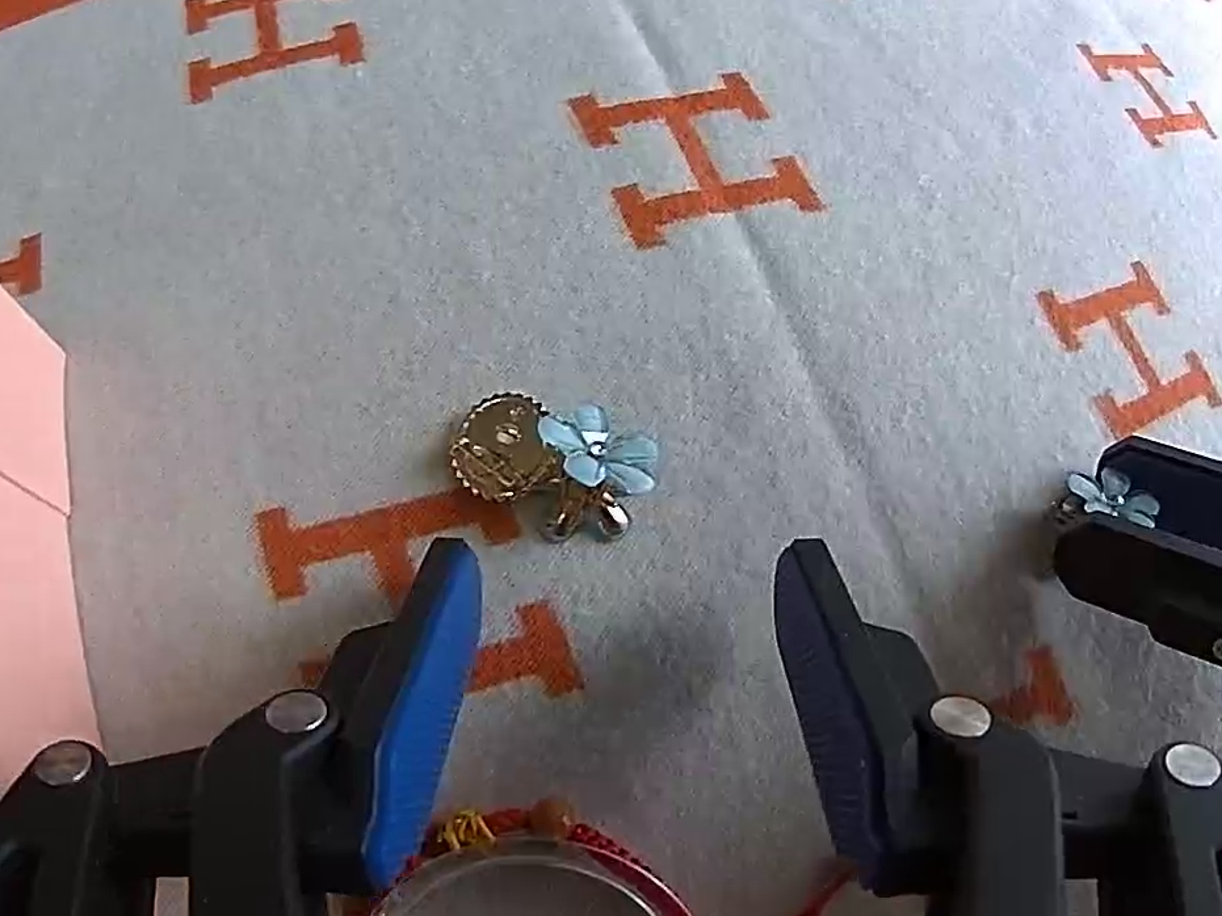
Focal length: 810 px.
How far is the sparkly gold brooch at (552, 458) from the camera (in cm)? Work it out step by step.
True span ≈ 3.1 cm
Endpoints: (470, 411), (621, 499)
Apparent span = √((621 − 470)² + (499 − 411)²) = 175 px
Depth = focal length × true span / apparent span = 810 × 3.1 / 175 = 14.3 cm
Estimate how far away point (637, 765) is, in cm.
12.2
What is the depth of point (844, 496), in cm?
14.6
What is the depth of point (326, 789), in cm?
7.0
